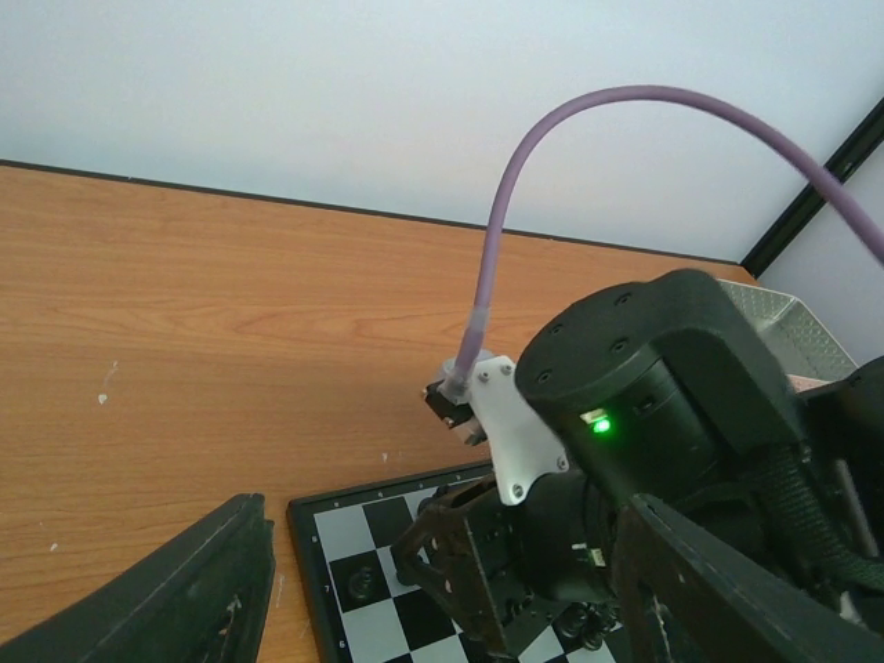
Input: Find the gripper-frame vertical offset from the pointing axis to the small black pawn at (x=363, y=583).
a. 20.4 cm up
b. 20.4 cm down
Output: b
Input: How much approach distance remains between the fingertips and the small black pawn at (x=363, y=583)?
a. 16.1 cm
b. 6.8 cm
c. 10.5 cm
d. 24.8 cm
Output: a
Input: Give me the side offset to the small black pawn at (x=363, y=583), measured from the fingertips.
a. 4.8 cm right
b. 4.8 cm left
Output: b
